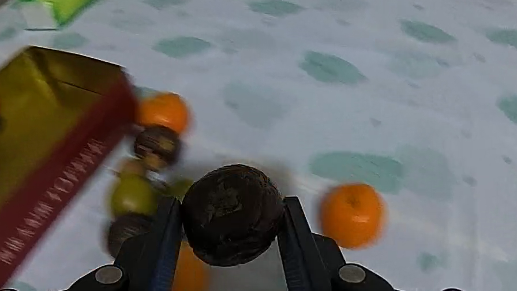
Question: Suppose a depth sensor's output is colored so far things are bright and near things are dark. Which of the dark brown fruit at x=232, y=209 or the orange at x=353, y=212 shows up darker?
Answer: the dark brown fruit

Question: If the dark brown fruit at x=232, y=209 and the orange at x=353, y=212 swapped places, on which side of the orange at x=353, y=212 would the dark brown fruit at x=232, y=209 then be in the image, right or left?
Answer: right

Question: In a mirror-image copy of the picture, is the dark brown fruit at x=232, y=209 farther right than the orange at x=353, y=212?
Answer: yes

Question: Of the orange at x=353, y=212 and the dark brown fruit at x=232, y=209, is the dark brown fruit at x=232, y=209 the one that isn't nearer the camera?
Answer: no

